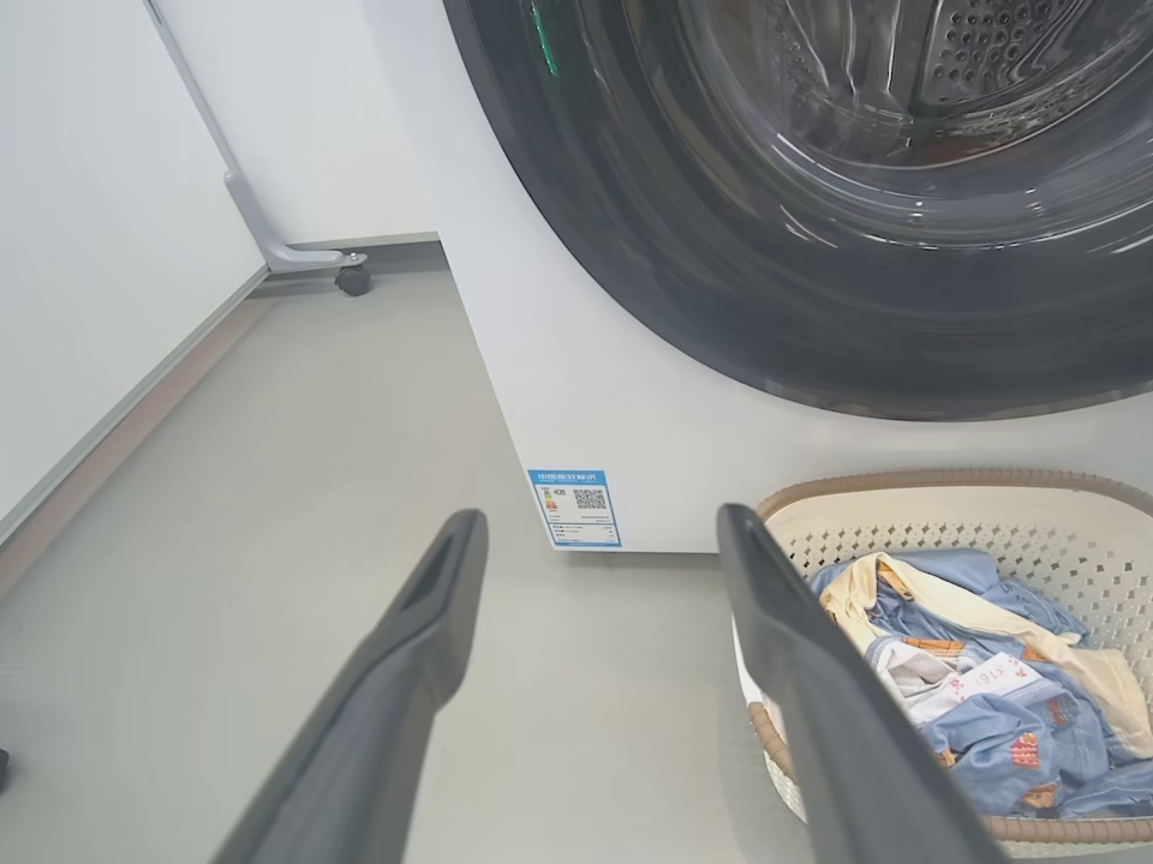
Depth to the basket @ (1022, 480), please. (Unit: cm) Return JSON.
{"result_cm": 36.7}

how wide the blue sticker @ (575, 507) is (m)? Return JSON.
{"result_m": 0.057}

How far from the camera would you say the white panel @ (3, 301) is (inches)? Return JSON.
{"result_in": 25.3}

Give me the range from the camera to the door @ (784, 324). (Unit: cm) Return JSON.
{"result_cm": 30.7}

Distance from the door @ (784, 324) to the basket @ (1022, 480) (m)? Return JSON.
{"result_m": 0.202}

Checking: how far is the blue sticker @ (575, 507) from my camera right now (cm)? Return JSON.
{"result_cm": 46.5}

